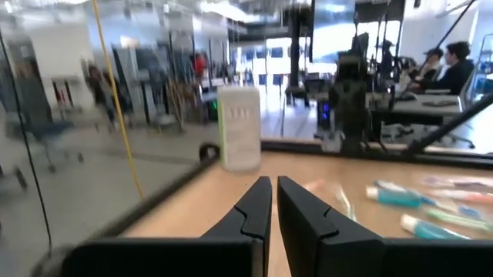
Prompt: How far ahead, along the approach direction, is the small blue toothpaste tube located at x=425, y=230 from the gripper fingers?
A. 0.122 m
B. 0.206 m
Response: B

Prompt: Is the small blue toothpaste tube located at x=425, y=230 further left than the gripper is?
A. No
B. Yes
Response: A

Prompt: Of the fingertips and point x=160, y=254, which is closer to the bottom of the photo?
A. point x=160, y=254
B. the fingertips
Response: A

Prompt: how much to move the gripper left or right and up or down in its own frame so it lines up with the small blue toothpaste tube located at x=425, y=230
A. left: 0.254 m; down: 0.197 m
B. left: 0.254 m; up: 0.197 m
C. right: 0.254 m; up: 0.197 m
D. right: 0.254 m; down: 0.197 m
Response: D

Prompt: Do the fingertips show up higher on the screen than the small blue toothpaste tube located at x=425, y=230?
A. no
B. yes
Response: B

